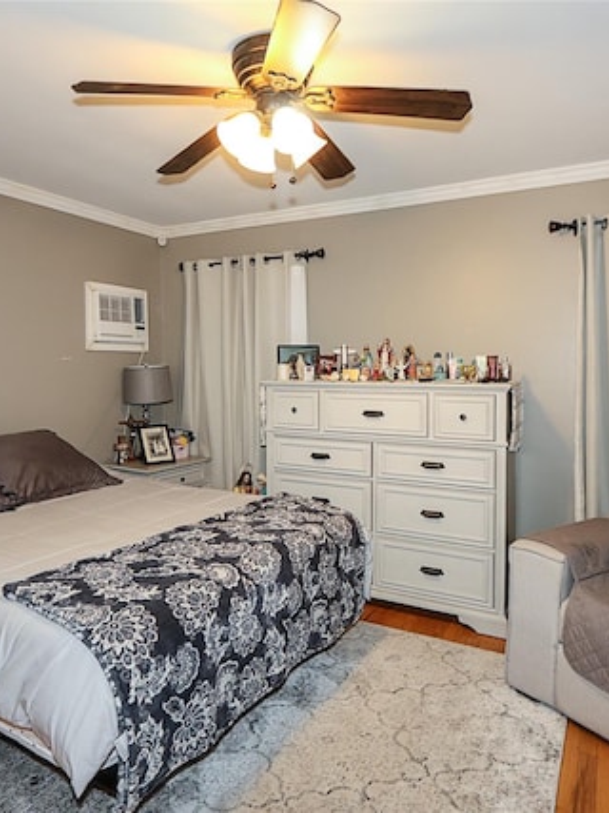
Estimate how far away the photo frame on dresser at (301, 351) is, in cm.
397.3
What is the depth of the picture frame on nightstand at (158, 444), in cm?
416.0
